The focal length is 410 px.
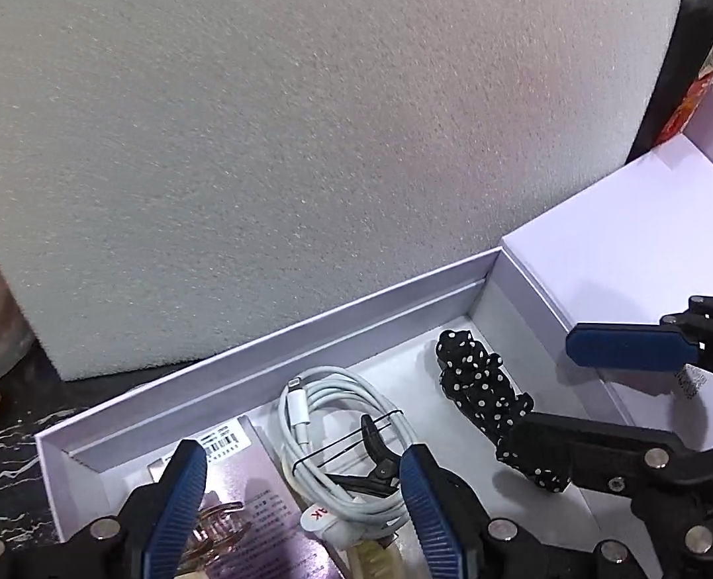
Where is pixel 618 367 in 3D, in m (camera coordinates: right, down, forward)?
(0.109, 0.027, 0.139)

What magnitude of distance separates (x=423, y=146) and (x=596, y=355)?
0.109m

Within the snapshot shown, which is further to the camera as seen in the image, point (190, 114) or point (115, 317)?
point (115, 317)

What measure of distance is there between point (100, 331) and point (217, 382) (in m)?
0.069

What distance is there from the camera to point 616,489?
8.2cm

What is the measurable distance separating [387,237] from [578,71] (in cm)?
12.7

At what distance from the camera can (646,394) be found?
146mm

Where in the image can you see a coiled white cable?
(341, 426)

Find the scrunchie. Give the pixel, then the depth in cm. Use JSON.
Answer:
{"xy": [473, 386], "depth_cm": 18.4}

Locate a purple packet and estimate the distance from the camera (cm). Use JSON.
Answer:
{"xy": [265, 558], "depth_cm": 12.7}

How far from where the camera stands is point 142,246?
14.4 cm

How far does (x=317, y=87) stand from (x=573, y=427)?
133 mm

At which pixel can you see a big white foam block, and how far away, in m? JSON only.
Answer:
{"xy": [268, 128], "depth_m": 0.132}

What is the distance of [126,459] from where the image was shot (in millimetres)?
149

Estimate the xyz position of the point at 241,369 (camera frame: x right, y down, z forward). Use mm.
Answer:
(-44, 30, 149)

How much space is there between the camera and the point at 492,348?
220mm

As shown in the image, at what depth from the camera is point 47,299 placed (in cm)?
14.0

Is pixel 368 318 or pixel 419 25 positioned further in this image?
pixel 368 318

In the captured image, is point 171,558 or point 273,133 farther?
point 273,133

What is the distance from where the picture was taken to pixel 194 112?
11.8cm

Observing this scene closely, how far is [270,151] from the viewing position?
0.138m
